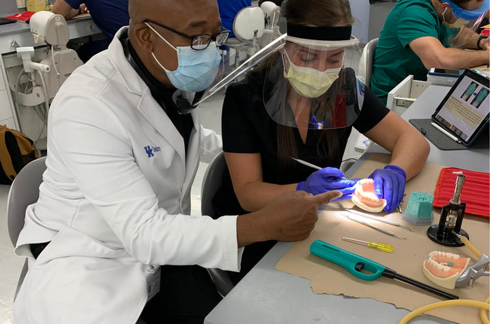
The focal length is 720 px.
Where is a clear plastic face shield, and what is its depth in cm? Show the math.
Position in the image: (314, 80)
Edge pixels: (307, 127), (321, 27)
Apparent span = sqrt((321 - 307)^2 + (127 - 27)^2) = 101 px
Actual span ≈ 21.8 cm
Depth = focal length * actual span / apparent span = 720 * 21.8 / 101 = 155.4 cm
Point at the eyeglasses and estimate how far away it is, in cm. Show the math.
Position in the image: (198, 38)
Edge pixels: (142, 22), (224, 41)
Apparent span = sqrt((224 - 142)^2 + (41 - 22)^2) = 84 px
Actual span ≈ 17.4 cm
Depth = focal length * actual span / apparent span = 720 * 17.4 / 84 = 149.1 cm
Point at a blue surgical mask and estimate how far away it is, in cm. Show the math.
Position in the image: (192, 66)
Edge pixels: (151, 52), (215, 74)
Apparent span = sqrt((215 - 151)^2 + (74 - 52)^2) = 68 px
Actual span ≈ 14.3 cm
Depth = focal length * actual span / apparent span = 720 * 14.3 / 68 = 151.4 cm
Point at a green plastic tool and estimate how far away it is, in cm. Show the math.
Position in the image: (367, 266)
Edge pixels: (310, 245), (457, 299)
Apparent span = sqrt((457 - 310)^2 + (299 - 245)^2) = 157 px
Actual span ≈ 28.0 cm
Depth = focal length * actual span / apparent span = 720 * 28.0 / 157 = 128.4 cm
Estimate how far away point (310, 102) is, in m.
1.578
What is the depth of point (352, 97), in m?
1.631
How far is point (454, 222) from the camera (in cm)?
136.3
